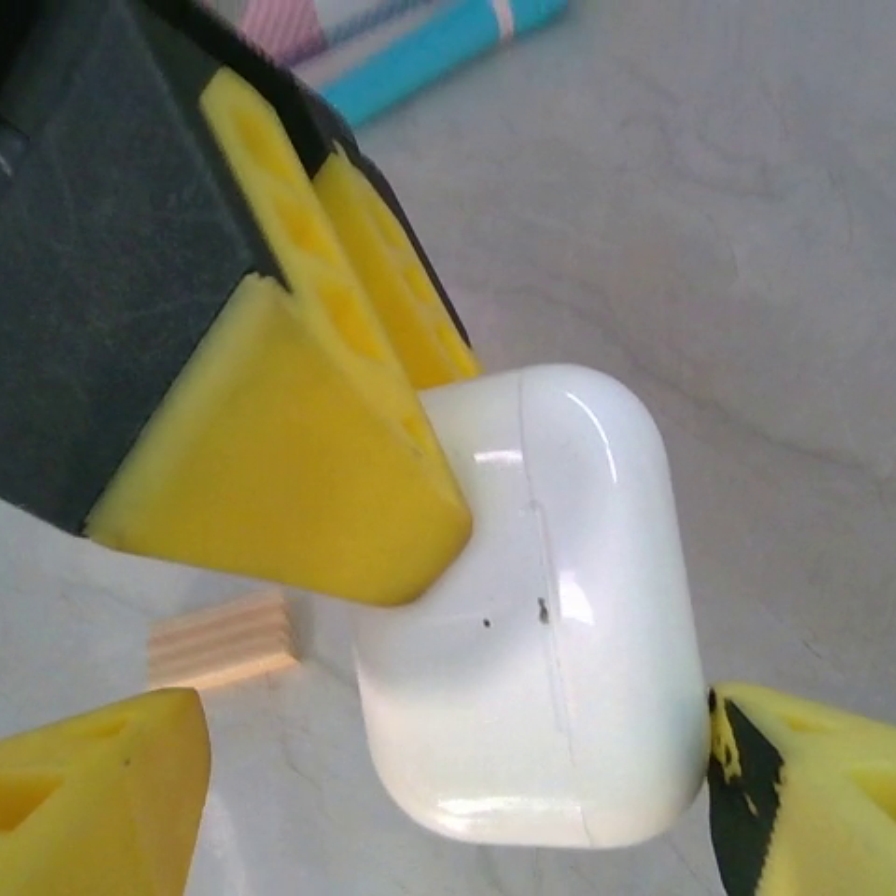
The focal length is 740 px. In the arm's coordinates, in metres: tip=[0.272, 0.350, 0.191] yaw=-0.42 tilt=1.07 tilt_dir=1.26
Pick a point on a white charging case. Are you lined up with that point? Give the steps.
White charging case: pixel (540, 618)
Going straight down, the gripper lands at: (451, 727)
Offset right in the picture ≈ 0.014 m
Offset up in the picture ≈ 0.008 m
Picture right, in the arm's axes = (cos(yaw), sin(yaw)) = (cos(-0.42), sin(-0.42)) = (0.913, -0.408)
Picture up, in the arm's axes = (-sin(yaw), cos(yaw)) = (0.408, 0.913)
Move = offset right · picture right + offset up · picture up = 0.014 · (0.913, -0.408) + 0.008 · (0.408, 0.913) = (0.016, 0.002) m
Target = tip + move = (0.272, 0.350) + (0.016, 0.002) = (0.288, 0.352) m
Length of the move = √(0.016² + 0.002²) = 0.016 m
Lined up (within 0.02 m)? 0.016 < 0.02, so yes
